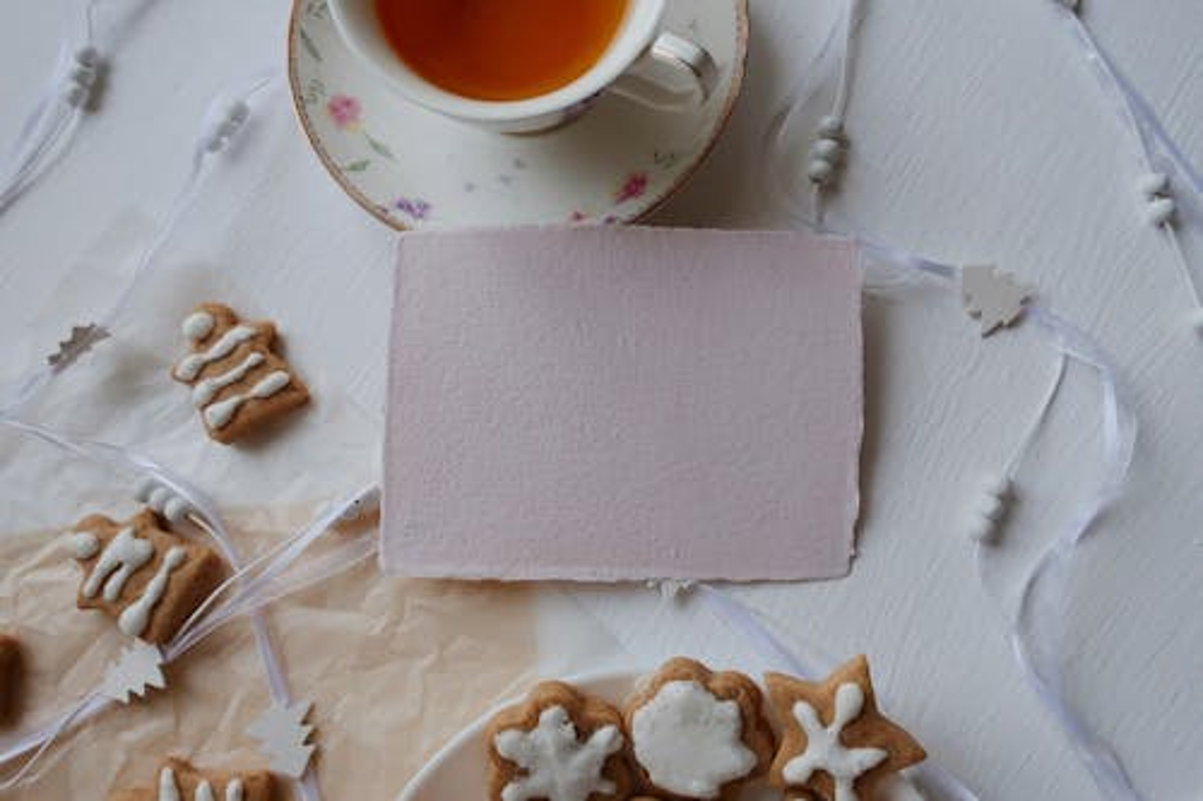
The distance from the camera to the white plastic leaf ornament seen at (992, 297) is 615 millimeters.
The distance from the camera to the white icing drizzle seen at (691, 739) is 579 millimeters.
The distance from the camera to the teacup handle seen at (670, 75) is 584 millimeters.
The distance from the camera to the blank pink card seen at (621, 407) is 618 millimeters.
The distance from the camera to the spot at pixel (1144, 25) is 626 millimeters.
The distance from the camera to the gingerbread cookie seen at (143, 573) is 615 millimeters.
